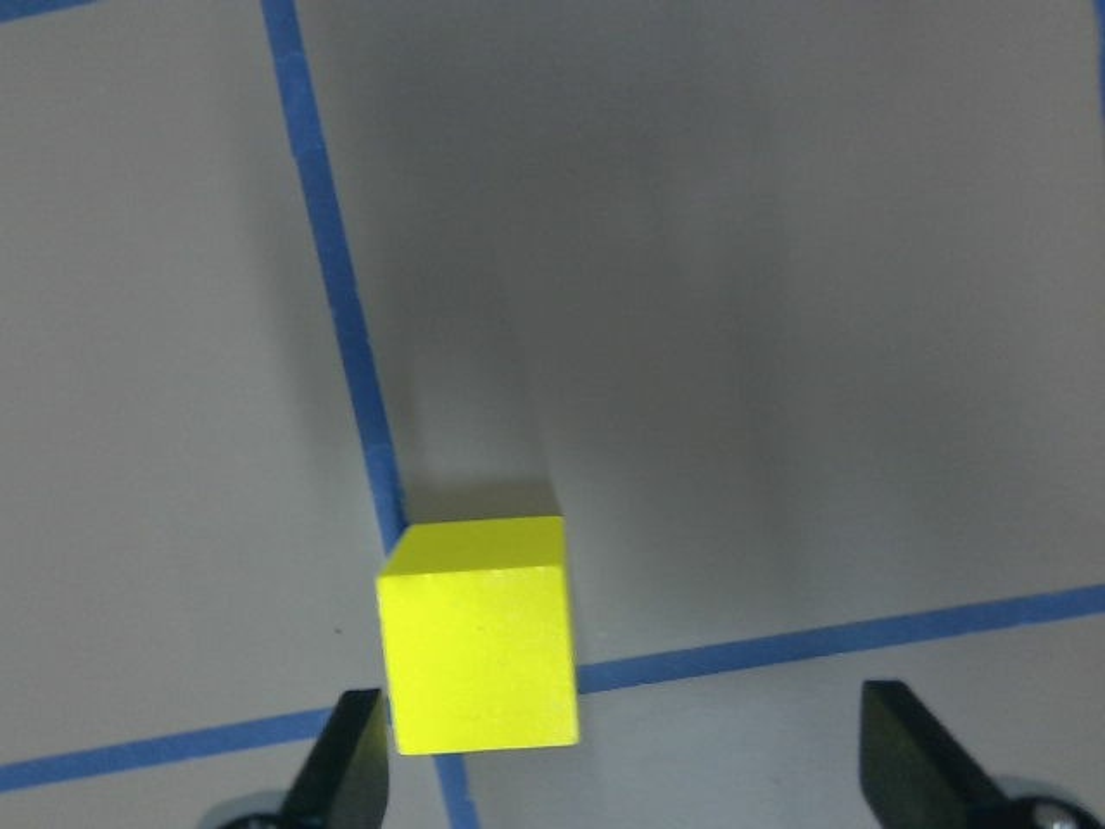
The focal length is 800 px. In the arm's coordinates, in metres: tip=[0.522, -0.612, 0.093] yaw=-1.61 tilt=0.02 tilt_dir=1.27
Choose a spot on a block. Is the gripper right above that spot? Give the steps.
Block: at (470, 591)
Going straight down, the gripper lands at: (605, 561)
Offset right in the image ≈ -0.037 m
Offset up in the image ≈ 0.007 m, ignoring height (the point only appears below the landing spot because of the viewpoint)
Image right, in the arm's axes = (cos(yaw), sin(yaw)) = (cos(-1.61), sin(-1.61)) = (-0.039, -0.999)
Image up, in the arm's axes = (-sin(yaw), cos(yaw)) = (0.999, -0.039)
Move = offset right · image right + offset up · image up = -0.037 · (-0.039, -0.999) + 0.007 · (0.999, -0.039) = (0.008, 0.037) m
Goal = tip + move = (0.522, -0.612) + (0.008, 0.037) = (0.530, -0.575) m
Length of the move = √(0.008² + 0.037²) = 0.038 m
Lined up (within 0.02 m)? 0.038 ≥ 0.02, so no
